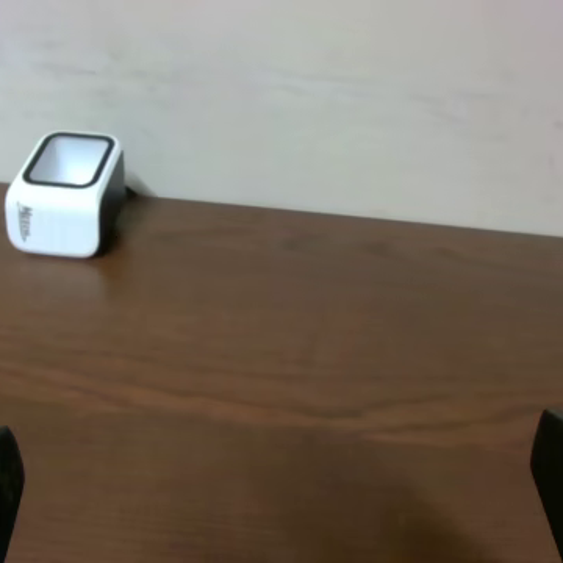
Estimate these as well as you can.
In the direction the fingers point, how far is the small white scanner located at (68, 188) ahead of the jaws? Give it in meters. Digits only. 0.380
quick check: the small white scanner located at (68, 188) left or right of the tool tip left
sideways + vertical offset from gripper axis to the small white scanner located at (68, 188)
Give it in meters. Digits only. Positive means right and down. -0.183, 0.045
